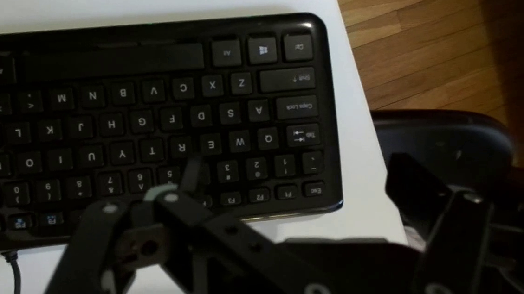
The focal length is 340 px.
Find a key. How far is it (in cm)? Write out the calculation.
Location: (15, 190)
Edges: (4, 195), (28, 192)
Apparent span = sqrt((28 - 4)^2 + (195 - 192)^2) = 24 px
Physical span: about 1.5 cm
Distance = focal length * physical span / apparent span = 340 * 1.5 / 24 = 21.2 cm
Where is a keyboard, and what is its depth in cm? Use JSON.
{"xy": [77, 110], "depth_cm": 21.6}
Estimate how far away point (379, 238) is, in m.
0.255
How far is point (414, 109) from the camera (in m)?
0.322
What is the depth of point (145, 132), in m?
0.218
